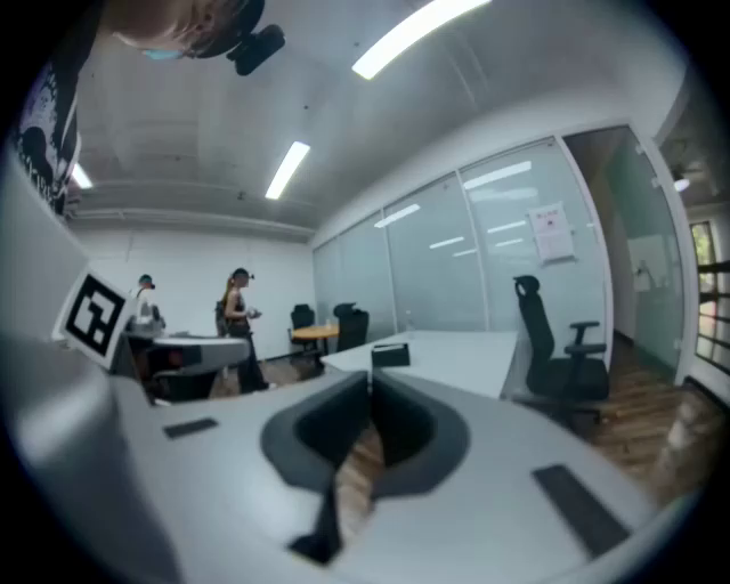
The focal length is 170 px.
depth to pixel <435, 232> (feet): 5.8
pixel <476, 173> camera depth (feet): 4.5
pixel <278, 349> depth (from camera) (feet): 10.5
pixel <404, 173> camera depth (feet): 6.5
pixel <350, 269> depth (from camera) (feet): 9.2
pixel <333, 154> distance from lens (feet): 7.3
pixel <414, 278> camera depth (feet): 6.4
